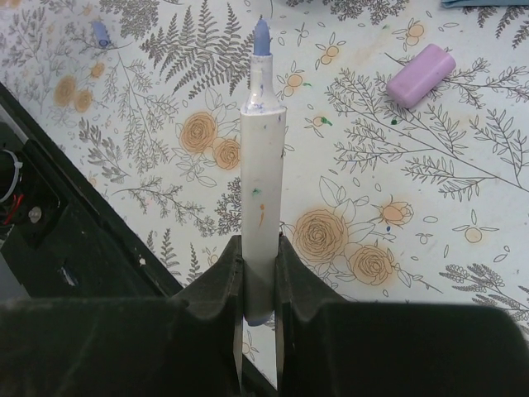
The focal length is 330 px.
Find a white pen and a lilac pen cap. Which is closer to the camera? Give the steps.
White pen: at (263, 116), depth: about 9.0 cm
Lilac pen cap: at (434, 64), depth: about 20.7 cm
Depths: 9.0 < 20.7
Answer: white pen
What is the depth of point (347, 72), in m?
0.25
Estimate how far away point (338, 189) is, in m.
0.24
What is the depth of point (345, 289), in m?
0.23
